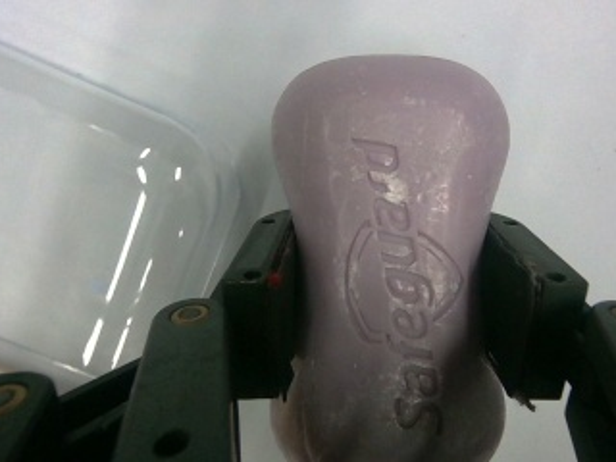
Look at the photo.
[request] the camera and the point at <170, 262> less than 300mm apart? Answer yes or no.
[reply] yes
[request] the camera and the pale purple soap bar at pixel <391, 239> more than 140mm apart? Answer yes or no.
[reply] no
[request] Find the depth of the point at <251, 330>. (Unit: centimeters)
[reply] approx. 7.2cm
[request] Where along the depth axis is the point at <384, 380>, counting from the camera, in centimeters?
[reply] approx. 7.3cm
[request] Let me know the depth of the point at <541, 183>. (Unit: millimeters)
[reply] approx. 131mm
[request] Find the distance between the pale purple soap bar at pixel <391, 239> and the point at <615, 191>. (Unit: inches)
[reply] approx. 4.1in
